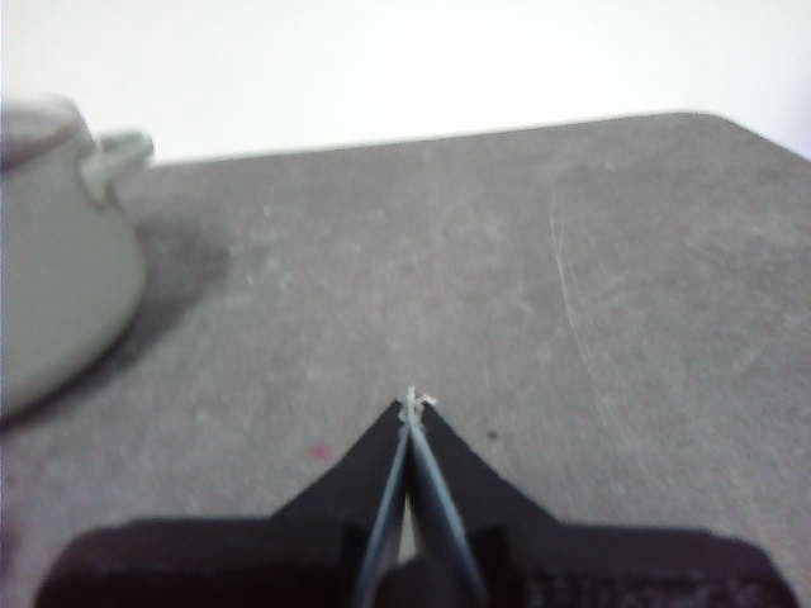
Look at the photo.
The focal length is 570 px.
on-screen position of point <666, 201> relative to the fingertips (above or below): above
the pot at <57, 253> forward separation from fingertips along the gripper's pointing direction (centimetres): 19
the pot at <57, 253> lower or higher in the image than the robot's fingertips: higher
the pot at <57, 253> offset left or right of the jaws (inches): 8 to the left
